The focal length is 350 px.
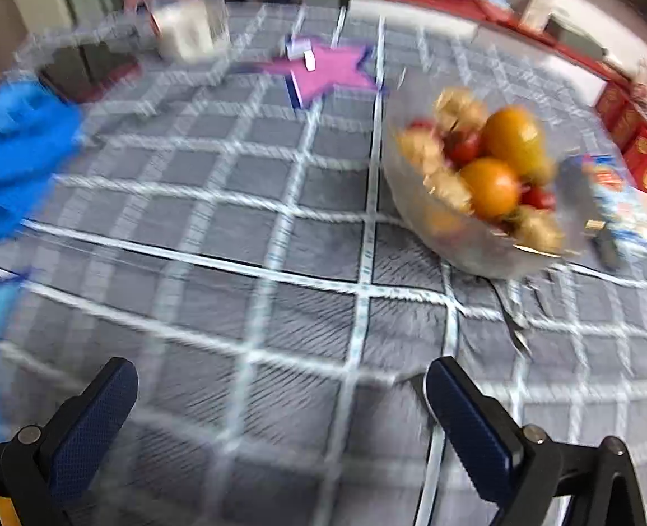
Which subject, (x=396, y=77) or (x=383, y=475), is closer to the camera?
(x=383, y=475)

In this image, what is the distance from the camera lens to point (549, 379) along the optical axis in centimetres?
14.6

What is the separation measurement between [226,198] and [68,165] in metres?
0.13

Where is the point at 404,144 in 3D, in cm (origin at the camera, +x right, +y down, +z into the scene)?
(4.0, -5.6, 15.5)

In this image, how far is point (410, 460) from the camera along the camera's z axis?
0.12 meters

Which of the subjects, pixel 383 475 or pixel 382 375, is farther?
pixel 382 375

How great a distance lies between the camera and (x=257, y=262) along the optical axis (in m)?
0.16

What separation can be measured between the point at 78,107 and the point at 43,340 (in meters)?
0.20

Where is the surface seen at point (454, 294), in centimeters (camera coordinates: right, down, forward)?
(6.6, 1.5, 16.4)

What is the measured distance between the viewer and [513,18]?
3.642ft

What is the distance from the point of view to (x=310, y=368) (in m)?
0.14

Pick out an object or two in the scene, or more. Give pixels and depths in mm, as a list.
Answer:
- bowl (473,252): 139 mm

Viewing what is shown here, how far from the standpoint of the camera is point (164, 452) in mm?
116

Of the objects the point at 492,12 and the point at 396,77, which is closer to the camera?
the point at 396,77

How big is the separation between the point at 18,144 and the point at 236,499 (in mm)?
293

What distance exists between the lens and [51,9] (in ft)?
3.03

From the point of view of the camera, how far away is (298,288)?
0.517 ft

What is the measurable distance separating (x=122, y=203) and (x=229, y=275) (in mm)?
83
